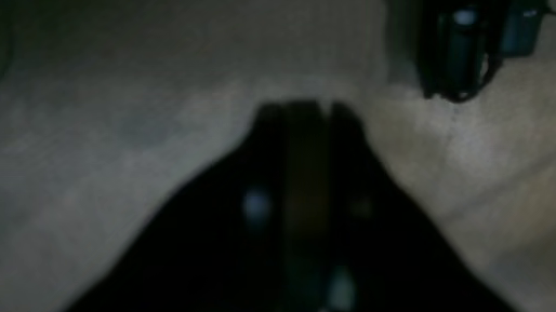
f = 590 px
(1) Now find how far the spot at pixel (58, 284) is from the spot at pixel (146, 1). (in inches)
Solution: around 22.7 inches
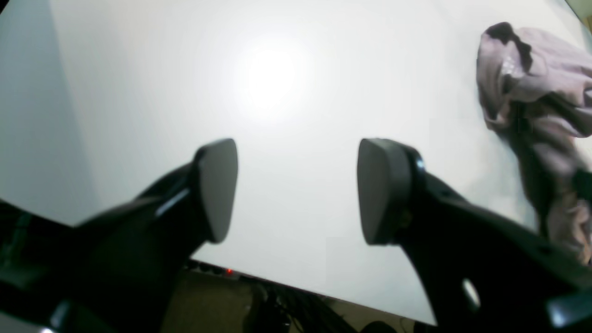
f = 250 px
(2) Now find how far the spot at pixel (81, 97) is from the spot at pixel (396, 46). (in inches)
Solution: around 13.0 inches
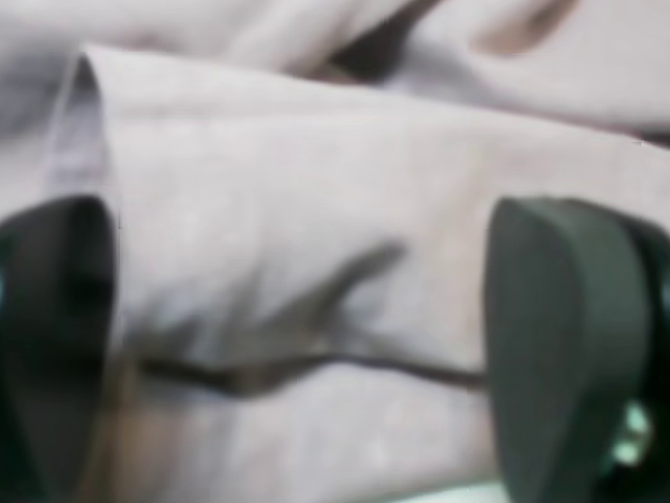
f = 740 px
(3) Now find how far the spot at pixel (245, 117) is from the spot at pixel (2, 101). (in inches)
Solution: around 1.8 inches
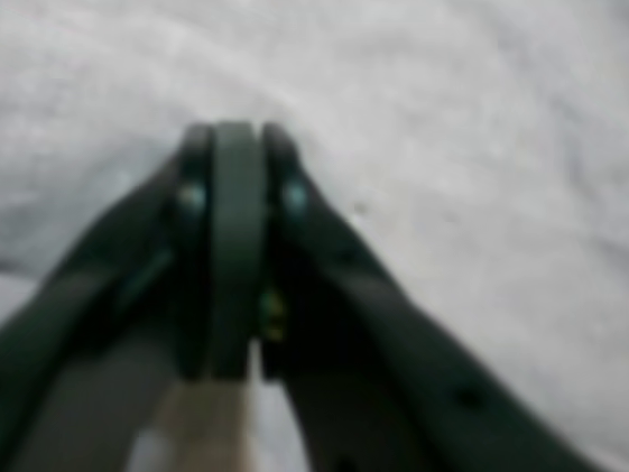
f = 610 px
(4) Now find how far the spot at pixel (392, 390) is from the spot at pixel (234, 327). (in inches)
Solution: around 1.5 inches
